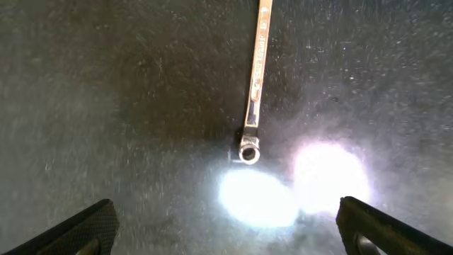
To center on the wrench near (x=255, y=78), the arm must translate right.
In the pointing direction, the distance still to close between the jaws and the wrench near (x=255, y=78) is 5.7 in.
